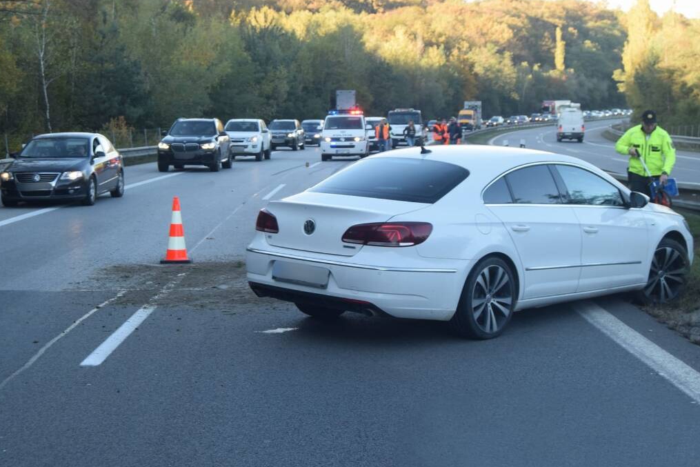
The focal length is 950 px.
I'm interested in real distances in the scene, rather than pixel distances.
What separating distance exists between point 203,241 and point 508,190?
22.5ft

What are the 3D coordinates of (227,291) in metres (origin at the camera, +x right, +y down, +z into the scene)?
(-1.27, 0.60, 9.76)

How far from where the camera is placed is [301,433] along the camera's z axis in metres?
5.20

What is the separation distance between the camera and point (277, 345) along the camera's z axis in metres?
7.35

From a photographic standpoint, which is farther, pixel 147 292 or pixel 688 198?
pixel 688 198

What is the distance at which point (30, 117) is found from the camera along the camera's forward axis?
4375 centimetres

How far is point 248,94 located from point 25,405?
7151 centimetres

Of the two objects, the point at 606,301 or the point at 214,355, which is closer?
the point at 214,355

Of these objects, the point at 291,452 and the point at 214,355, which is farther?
the point at 214,355

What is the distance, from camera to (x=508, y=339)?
761 centimetres

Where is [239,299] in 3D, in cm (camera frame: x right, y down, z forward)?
(-109, 65, 935)

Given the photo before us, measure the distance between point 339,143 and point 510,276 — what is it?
3051cm

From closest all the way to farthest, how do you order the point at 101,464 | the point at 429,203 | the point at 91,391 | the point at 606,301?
the point at 101,464
the point at 91,391
the point at 429,203
the point at 606,301

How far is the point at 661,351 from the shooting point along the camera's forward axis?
23.6 feet

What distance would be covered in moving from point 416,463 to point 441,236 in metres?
2.59

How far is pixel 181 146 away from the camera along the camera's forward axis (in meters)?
30.0

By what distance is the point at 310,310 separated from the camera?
26.9 ft

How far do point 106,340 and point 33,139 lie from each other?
1345cm

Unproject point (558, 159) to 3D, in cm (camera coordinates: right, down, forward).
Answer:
(190, -68, 861)

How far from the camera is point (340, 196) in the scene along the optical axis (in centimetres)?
755

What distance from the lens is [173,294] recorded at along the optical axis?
31.4 feet

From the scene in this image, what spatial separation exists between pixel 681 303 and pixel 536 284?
2030 mm

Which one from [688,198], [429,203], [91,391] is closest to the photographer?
[91,391]
